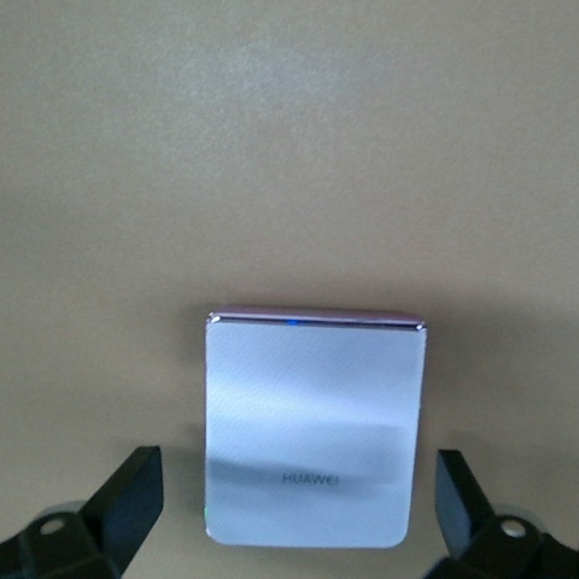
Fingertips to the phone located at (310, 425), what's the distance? 1.8 cm.
